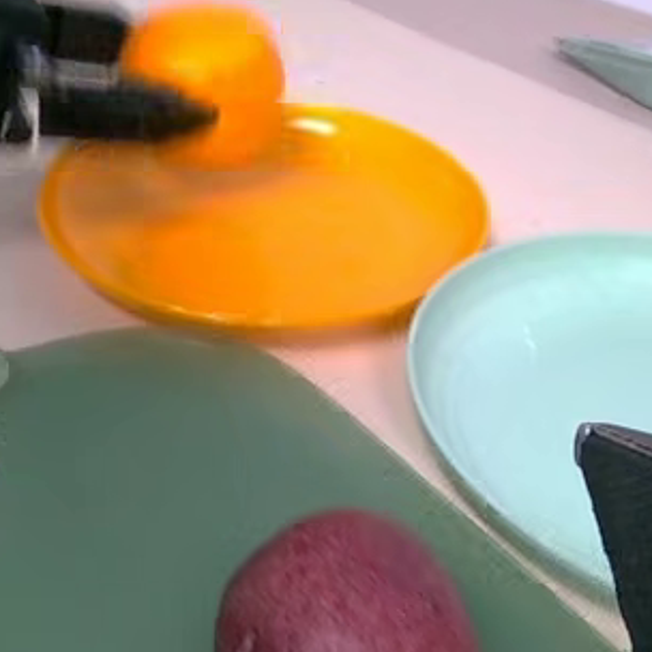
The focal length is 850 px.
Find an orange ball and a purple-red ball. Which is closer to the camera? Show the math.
Orange ball: pixel (215, 52), depth ≈ 36.3 cm
Purple-red ball: pixel (348, 648), depth ≈ 17.1 cm
Depths: 17.1 < 36.3
Closer to the camera: purple-red ball
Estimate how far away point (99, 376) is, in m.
0.315
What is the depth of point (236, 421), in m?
0.297
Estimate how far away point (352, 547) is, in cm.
18.5
